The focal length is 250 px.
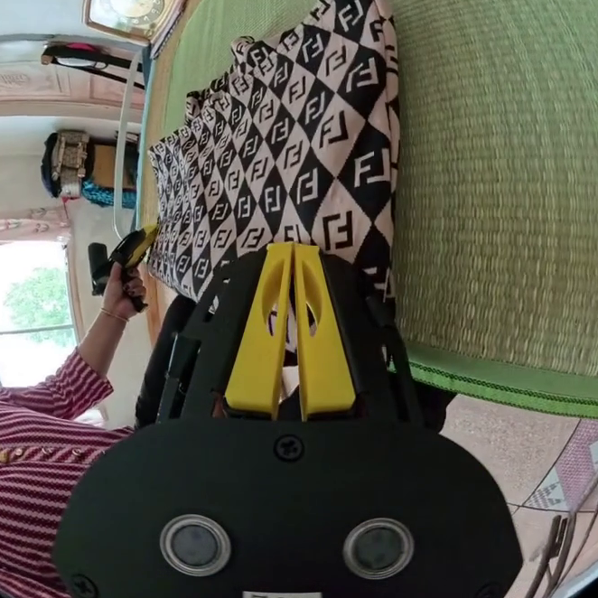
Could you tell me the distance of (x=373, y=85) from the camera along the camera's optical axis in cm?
12.6

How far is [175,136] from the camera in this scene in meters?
0.426

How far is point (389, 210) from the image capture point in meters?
0.141

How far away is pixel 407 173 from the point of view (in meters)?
0.163

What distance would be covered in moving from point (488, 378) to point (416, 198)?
13.8 centimetres

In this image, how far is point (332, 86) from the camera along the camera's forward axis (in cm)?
15.4

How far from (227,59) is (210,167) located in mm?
237

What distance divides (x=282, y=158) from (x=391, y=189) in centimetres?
12.1

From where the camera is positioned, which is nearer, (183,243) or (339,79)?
(339,79)

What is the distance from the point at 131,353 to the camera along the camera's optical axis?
2.922m

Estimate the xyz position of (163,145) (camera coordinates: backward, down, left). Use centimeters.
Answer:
(-45.3, -33.8, 31.3)

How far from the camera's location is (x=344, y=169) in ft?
0.504

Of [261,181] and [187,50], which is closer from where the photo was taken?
[261,181]

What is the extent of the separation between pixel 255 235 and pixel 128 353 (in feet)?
11.656

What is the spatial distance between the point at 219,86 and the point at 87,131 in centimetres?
232.7

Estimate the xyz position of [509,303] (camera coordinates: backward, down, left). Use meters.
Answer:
(-0.130, 0.009, -0.135)

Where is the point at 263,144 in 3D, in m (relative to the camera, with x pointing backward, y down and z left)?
(-0.238, -0.167, 0.039)

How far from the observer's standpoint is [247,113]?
0.263 metres

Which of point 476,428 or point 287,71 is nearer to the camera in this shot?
point 287,71

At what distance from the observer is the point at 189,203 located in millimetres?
379

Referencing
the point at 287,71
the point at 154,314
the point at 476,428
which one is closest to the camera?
the point at 287,71

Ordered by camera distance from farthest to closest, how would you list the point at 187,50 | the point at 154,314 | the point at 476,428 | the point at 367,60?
the point at 154,314 → the point at 476,428 → the point at 187,50 → the point at 367,60

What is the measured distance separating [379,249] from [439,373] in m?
0.107
